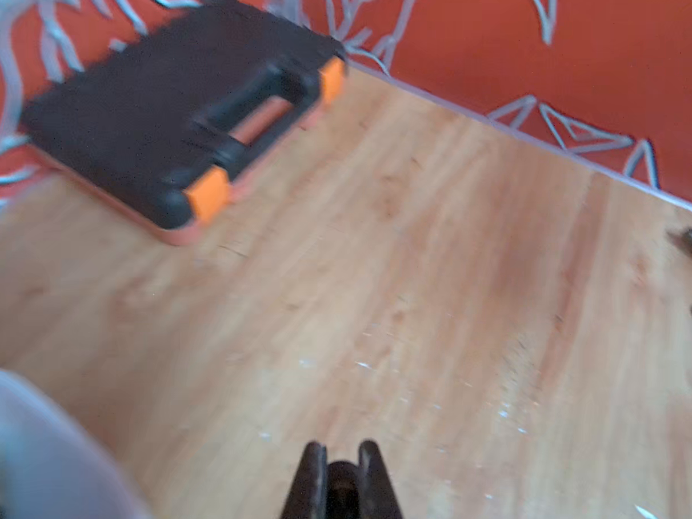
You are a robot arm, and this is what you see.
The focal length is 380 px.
Operator: Distance from point (312, 70) to point (194, 294) in m? Roughly is fine. Use a full sentence.
Robot: Point (194, 294) and point (312, 70) sit about 0.24 m from each other.
Operator: How far away from the viewer does point (68, 94) sit in m? Roughly is fine. Use a full sentence.
Robot: The camera is separated from point (68, 94) by 0.33 m.
Operator: how far away is point (290, 68) from point (631, 78)
Answer in m. Roughly is fine. Use a full sentence.
Robot: Taking depth into account, point (631, 78) and point (290, 68) are 0.37 m apart.
Operator: Judge whether point (515, 187) lies more than 0.27 m away from the camera. Return a boolean.
Robot: True
